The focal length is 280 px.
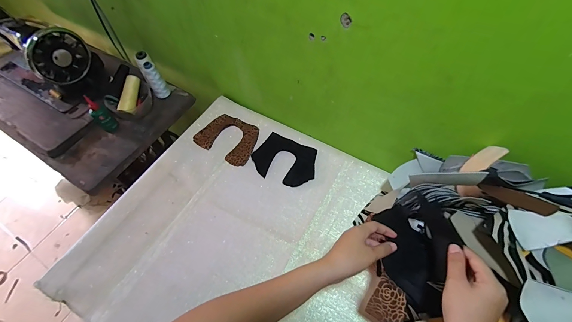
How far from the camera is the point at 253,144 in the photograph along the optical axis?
0.73 m

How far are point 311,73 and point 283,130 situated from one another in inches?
8.21

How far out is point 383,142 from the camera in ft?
2.02

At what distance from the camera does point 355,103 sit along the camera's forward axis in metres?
0.57

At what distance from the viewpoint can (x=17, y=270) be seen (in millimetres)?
1278

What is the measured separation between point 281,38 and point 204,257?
0.48 m

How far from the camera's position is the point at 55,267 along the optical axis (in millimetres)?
579

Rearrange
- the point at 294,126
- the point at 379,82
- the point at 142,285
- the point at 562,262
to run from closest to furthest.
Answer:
the point at 562,262 → the point at 379,82 → the point at 142,285 → the point at 294,126

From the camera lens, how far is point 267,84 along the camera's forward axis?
2.264 ft

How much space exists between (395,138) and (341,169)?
155mm

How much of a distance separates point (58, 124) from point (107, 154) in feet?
0.61

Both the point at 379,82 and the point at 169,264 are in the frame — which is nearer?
the point at 379,82

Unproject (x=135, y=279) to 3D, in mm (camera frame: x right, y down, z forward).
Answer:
(-313, 245, 573)

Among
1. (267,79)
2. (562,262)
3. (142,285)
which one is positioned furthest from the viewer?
(267,79)

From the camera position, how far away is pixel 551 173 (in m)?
0.44

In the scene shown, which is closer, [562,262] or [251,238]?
[562,262]

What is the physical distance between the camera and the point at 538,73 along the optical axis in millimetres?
358

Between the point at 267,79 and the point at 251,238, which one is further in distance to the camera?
the point at 267,79

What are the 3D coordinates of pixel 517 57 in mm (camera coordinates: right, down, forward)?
(301, -134, 358)

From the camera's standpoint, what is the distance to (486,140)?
470mm

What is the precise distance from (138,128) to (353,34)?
0.63m

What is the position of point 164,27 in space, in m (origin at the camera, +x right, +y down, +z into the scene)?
(-0.330, -0.362, 0.748)

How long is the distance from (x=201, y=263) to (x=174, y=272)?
0.06 metres
